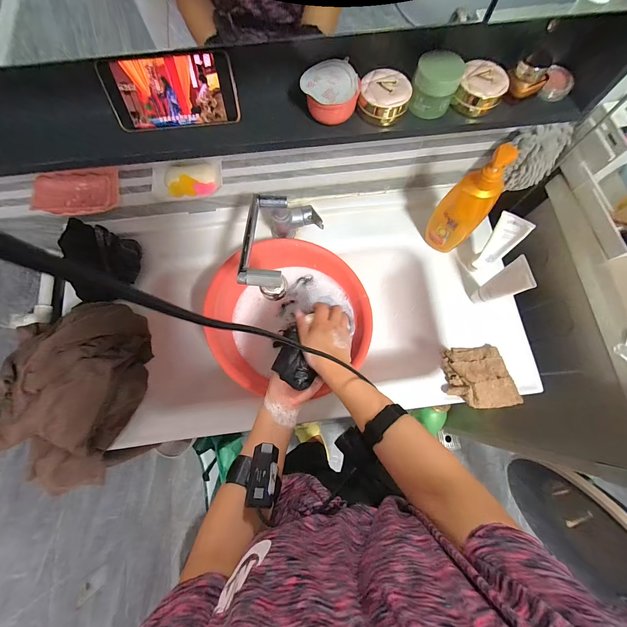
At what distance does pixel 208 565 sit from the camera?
33.2 centimetres

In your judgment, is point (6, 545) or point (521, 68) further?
point (6, 545)

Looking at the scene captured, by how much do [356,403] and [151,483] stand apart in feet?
4.035

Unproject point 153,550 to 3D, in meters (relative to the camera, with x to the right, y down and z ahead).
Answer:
(-0.636, 0.941, 1.132)

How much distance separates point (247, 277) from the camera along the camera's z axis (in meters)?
0.454

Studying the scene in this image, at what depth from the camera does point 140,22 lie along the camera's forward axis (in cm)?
180.7

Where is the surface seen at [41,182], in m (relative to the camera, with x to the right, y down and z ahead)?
(-0.503, -0.242, 0.528)

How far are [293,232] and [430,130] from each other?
356mm

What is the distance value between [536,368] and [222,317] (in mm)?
672

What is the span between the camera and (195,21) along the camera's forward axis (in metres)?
0.644

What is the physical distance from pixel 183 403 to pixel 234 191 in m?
0.529

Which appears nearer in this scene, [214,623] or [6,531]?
[214,623]

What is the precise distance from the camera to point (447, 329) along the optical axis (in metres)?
0.654

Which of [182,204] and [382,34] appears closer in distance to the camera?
[382,34]

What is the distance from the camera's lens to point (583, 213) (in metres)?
0.549

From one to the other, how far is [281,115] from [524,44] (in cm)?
36.7

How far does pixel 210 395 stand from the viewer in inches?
30.09

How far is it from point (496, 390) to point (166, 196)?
2.437ft

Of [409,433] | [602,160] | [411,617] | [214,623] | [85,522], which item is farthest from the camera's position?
[85,522]

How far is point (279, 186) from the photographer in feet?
2.099

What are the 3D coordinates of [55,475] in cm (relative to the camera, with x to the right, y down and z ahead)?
(-50.4, 31.6, 55.7)

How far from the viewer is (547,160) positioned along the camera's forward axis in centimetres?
55.1

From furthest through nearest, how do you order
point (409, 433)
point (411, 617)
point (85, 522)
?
1. point (85, 522)
2. point (409, 433)
3. point (411, 617)
